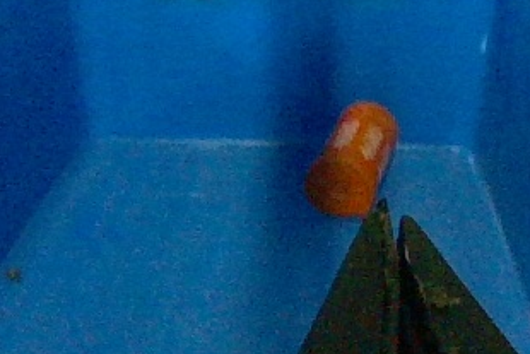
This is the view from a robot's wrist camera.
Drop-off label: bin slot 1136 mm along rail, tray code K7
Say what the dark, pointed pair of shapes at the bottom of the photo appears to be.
It appears to be the two fingers of a gripper.
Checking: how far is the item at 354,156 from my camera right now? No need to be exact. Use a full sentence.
Along the camera's viewing axis, the item at 354,156 is 0.41 meters out.
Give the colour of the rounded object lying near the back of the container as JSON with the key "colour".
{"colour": "orange"}
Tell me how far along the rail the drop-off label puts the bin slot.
The label puts the bin slot 1136 mm along the rail.
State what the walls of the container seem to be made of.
The walls seem to be made of smooth plastic.
